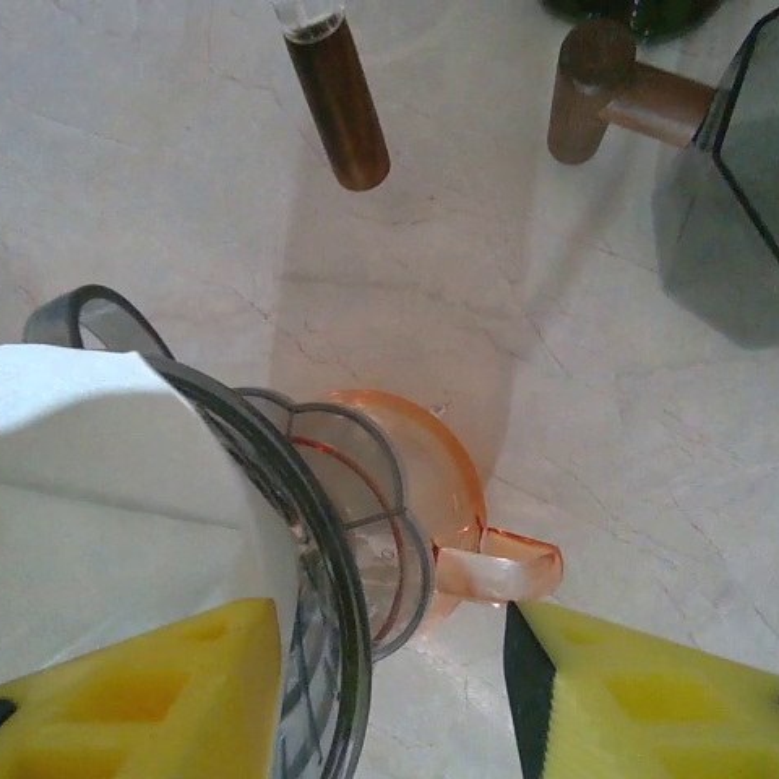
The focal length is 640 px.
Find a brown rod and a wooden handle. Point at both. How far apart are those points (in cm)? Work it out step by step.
Brown rod: pixel (576, 119), depth ~ 18.4 cm
Wooden handle: pixel (661, 104), depth ~ 16.7 cm
Difference in the image plane ~ 1.8 cm
Depth difference = 18.4 - 16.7 = 1.7 cm
Distance = sqrt(difference in the image plane**2 + depth difference**2) = sqrt(1.8**2 + 1.7**2) = 2.5 cm
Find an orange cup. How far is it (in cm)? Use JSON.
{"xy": [424, 471], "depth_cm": 25.9}
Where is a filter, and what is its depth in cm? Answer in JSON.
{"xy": [68, 471], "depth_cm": 13.3}
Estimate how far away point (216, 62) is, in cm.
29.6
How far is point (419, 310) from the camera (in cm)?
26.9
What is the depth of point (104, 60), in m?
0.313
